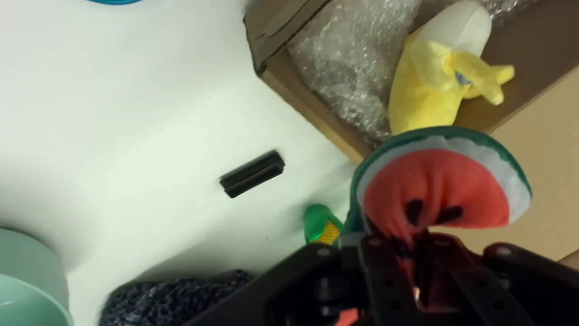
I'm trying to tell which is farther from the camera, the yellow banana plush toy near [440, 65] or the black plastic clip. black plastic clip
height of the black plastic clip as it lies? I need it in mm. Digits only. 18
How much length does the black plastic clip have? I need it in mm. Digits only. 68
